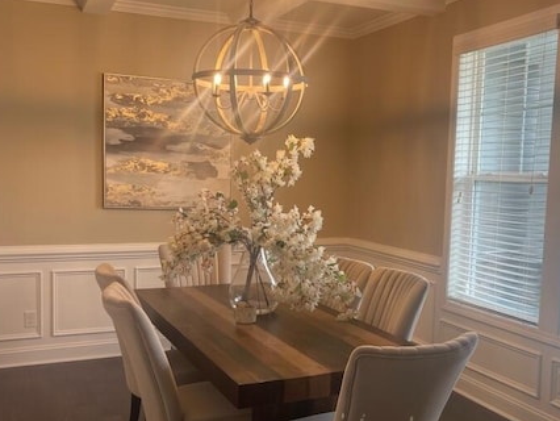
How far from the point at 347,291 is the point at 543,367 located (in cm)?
152

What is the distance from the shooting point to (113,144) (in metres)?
4.82

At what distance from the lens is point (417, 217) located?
15.4 feet

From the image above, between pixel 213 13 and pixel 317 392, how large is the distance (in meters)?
3.60

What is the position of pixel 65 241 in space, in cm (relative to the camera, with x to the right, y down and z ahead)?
(-156, 23, 479)

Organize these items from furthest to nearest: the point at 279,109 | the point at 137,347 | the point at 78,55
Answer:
1. the point at 78,55
2. the point at 279,109
3. the point at 137,347

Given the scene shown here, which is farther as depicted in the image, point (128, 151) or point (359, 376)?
point (128, 151)

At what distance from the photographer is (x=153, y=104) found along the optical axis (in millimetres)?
4909

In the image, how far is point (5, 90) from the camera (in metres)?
4.58

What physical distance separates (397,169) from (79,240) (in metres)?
2.43

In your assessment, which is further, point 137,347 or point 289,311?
point 289,311

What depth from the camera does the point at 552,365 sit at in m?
3.46

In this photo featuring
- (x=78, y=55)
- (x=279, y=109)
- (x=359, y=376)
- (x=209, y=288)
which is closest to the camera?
(x=359, y=376)

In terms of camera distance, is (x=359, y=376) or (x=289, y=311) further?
(x=289, y=311)

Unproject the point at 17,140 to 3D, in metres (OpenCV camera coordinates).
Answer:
(-1.81, -0.48, 4.64)

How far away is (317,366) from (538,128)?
215 centimetres

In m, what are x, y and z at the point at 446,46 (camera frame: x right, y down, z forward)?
(1.12, -1.10, 4.37)

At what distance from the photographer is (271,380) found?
2.13 meters

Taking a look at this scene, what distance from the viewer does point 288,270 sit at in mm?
2690

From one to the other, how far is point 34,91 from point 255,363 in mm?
3165

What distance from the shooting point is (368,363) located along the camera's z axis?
1.88 m

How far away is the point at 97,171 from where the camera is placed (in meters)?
4.84

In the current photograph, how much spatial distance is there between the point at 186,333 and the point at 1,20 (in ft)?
9.72
